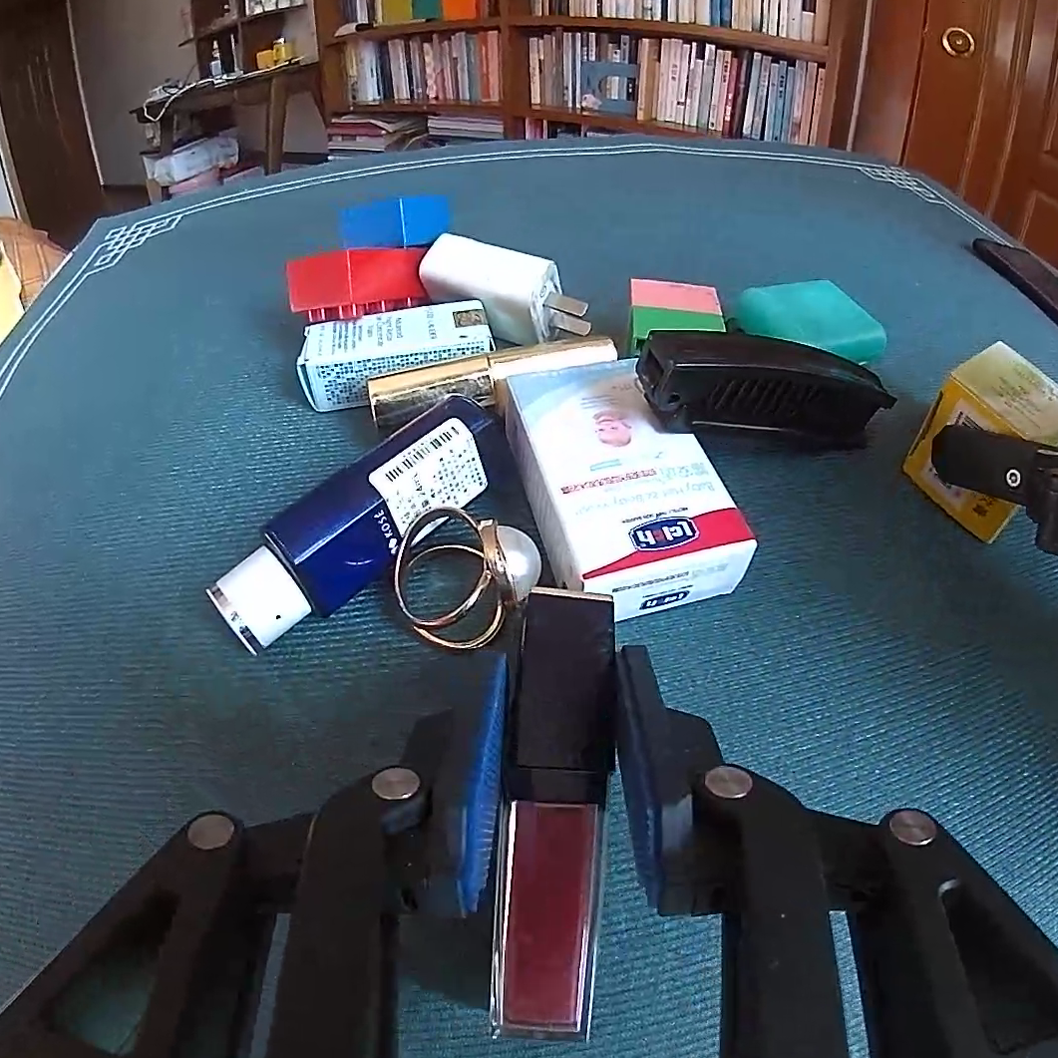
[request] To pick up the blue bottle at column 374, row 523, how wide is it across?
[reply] 2.7 cm.
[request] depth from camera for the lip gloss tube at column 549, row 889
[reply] 9.0 cm.
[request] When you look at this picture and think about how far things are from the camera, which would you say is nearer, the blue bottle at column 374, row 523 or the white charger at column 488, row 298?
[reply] The blue bottle.
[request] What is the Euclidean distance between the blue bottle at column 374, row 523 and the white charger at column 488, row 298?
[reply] 10.2 cm.
